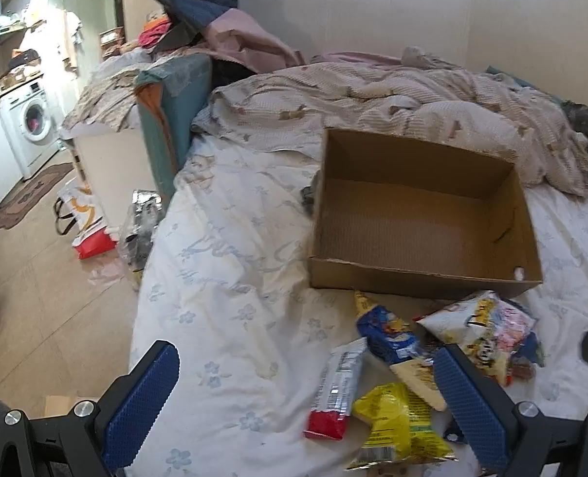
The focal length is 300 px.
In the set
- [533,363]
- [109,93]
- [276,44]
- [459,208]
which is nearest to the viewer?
[533,363]

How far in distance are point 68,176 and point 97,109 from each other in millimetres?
1525

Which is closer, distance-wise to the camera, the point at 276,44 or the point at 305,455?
the point at 305,455

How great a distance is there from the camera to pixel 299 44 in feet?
4.838

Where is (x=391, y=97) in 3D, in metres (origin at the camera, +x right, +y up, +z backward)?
(0.245, 0.367, -0.684)

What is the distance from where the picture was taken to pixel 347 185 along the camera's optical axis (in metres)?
0.446

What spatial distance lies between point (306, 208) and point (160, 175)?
0.354 meters

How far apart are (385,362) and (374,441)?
108mm

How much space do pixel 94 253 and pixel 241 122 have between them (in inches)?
32.65

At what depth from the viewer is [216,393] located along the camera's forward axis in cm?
26.1

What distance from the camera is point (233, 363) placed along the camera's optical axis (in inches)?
11.34

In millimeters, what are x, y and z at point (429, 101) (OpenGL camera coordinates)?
(346, 363, -668)

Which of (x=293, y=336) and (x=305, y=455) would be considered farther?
(x=293, y=336)

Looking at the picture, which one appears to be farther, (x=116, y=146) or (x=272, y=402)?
(x=116, y=146)

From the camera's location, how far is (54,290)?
36.98 inches

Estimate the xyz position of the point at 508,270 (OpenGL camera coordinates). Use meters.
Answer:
(0.300, -0.040, -0.340)

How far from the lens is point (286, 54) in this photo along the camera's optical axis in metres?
1.072

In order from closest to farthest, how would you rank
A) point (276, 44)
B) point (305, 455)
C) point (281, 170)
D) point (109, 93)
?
point (305, 455), point (281, 170), point (109, 93), point (276, 44)

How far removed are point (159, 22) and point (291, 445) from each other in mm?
1480

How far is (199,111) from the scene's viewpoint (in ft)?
2.506

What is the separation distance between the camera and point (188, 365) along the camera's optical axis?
0.282 meters

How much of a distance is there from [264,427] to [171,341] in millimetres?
144

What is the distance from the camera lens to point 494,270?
0.370 m
